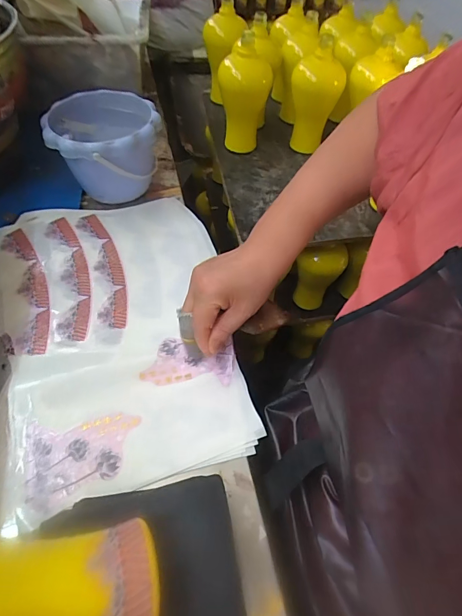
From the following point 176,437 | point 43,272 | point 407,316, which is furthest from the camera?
point 43,272

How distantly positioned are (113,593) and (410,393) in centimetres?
20.5

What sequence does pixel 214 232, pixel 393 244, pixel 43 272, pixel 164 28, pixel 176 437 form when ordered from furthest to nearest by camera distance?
pixel 164 28
pixel 214 232
pixel 43 272
pixel 176 437
pixel 393 244

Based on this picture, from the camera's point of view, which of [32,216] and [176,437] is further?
[32,216]

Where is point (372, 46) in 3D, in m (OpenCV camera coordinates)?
(0.328, -0.604, 0.859)

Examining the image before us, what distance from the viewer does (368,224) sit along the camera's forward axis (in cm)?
68.8

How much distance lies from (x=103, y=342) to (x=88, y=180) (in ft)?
0.880

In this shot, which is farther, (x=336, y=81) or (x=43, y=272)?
(x=336, y=81)

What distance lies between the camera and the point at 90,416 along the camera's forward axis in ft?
1.263

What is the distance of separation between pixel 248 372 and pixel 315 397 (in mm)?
743

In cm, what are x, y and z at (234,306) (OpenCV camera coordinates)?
(0.4, -0.2, 37.4)

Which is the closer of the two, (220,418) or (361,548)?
(361,548)

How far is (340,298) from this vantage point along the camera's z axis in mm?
883

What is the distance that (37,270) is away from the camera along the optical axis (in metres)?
0.498

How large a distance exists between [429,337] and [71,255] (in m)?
0.456

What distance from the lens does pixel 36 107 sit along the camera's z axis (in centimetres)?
71.5

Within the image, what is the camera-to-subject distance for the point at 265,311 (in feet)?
1.357

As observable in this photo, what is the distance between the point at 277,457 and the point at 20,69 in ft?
1.865

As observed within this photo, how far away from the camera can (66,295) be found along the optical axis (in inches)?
18.86

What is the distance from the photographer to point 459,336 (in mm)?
194

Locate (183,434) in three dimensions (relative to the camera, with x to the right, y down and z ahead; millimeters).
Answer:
(-47, 127, 375)

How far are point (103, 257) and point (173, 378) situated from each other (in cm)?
21.1

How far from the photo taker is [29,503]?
1.095 ft
